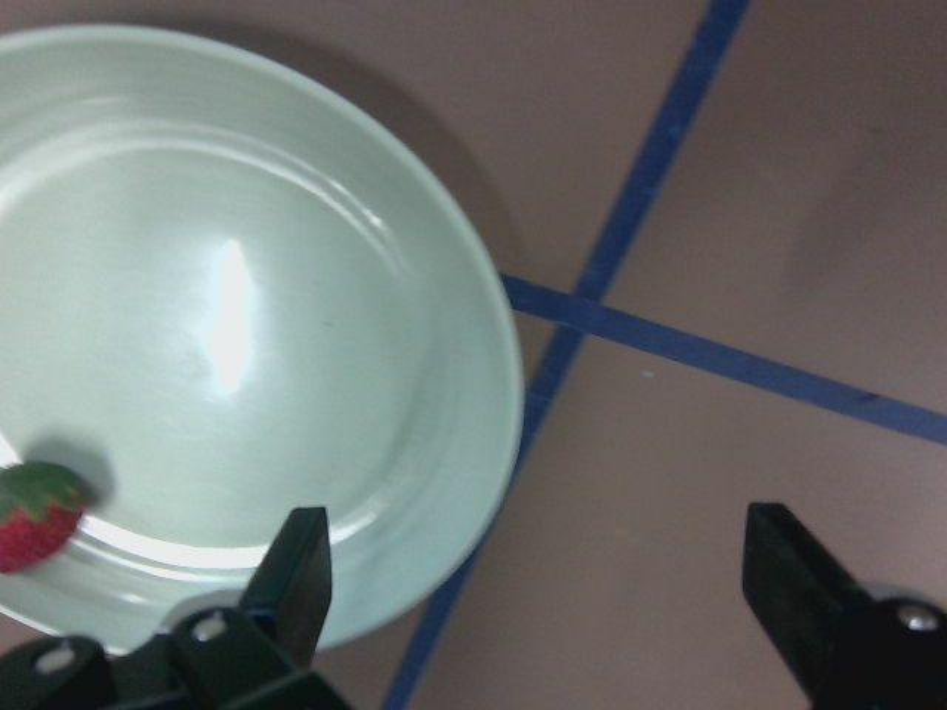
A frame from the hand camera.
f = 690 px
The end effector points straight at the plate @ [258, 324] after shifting 7.8 cm left and 3.7 cm up.
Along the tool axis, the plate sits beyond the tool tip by 4.8 cm.
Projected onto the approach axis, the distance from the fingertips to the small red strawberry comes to 4.5 cm.
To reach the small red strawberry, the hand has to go left.
